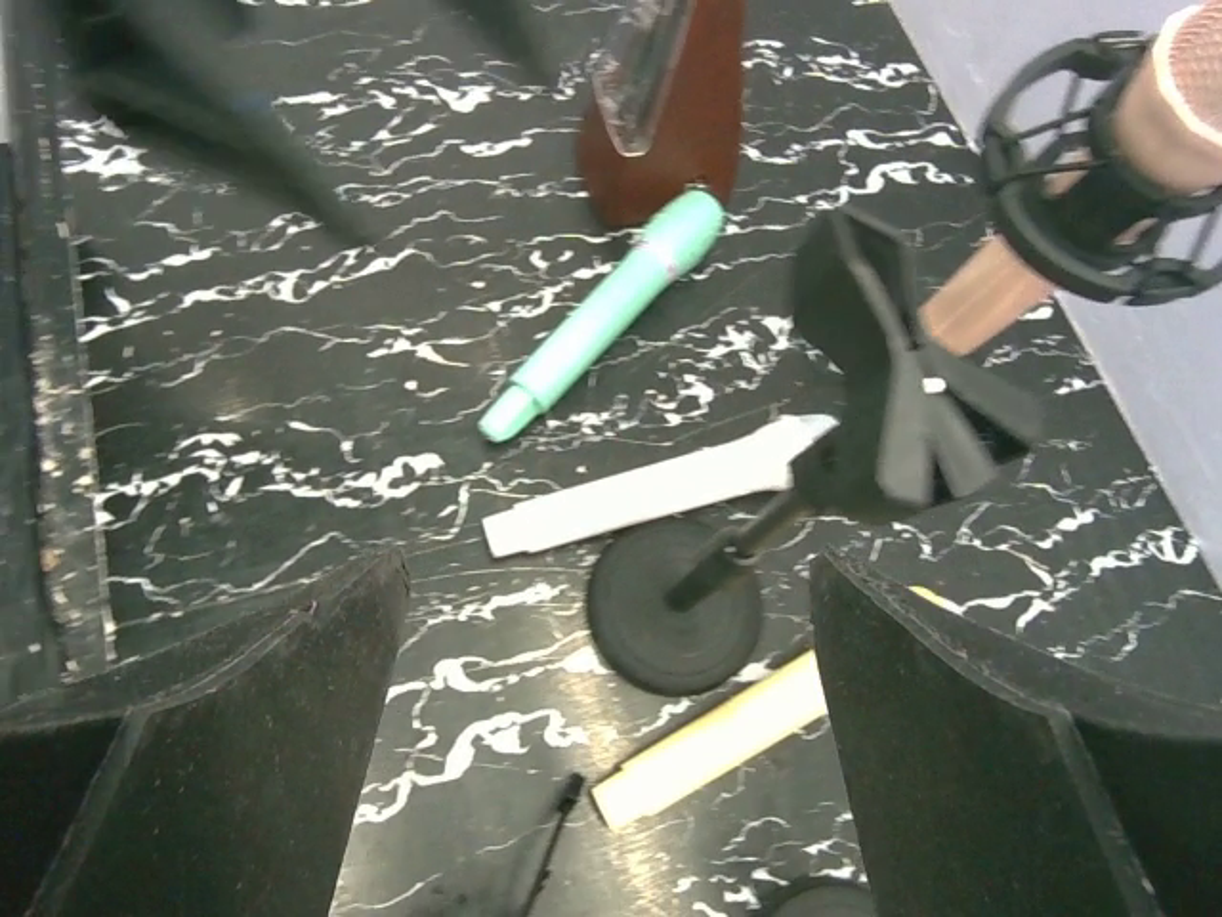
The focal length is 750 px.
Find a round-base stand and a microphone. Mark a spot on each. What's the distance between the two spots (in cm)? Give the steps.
Round-base stand: at (676, 654), depth ≈ 44.3 cm
Microphone: at (1121, 170), depth ≈ 22.4 cm
Gap across the image ≈ 23.2 cm
Depth gap = 44.3 - 22.4 = 21.9 cm
Distance = √(gap across the image² + depth gap²) = √(23.2² + 21.9²) = 31.9 cm
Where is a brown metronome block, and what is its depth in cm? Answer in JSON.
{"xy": [669, 71], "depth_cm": 45.7}
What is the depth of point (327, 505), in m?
0.46
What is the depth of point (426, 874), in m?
0.40
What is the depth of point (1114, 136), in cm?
22.3
